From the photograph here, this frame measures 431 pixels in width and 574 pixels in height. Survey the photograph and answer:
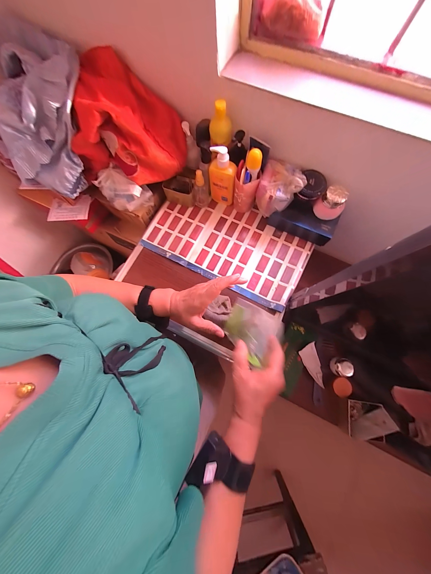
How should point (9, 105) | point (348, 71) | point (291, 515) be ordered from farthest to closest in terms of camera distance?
point (291, 515) > point (9, 105) > point (348, 71)

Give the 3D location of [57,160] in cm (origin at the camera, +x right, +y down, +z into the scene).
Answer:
(-40.7, -32.7, 50.5)

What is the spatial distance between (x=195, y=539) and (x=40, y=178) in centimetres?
79.1

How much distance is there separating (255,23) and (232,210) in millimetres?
367

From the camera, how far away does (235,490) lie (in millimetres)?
261

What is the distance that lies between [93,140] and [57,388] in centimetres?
55.5

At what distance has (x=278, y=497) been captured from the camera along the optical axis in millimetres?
870

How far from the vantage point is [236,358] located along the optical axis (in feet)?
1.028

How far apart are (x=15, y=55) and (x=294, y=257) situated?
2.834 ft

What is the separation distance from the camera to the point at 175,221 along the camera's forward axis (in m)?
0.625

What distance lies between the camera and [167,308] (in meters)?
0.387

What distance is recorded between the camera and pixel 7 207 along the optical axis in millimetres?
679

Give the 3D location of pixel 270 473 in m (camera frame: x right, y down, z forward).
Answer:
(0.287, 0.979, 1.027)

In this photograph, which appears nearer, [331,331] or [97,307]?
[97,307]

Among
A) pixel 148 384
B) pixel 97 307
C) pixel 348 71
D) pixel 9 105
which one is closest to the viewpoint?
pixel 148 384

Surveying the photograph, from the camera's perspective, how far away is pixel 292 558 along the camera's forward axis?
2.025 feet

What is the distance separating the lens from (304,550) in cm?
64.6

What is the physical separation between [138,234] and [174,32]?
0.480m

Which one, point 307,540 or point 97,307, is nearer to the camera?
point 97,307

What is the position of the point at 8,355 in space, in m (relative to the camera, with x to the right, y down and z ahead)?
(-0.165, 0.054, 0.156)

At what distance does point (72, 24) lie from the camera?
0.424 metres

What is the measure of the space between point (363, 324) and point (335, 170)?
1.602 ft

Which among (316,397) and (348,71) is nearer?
(348,71)
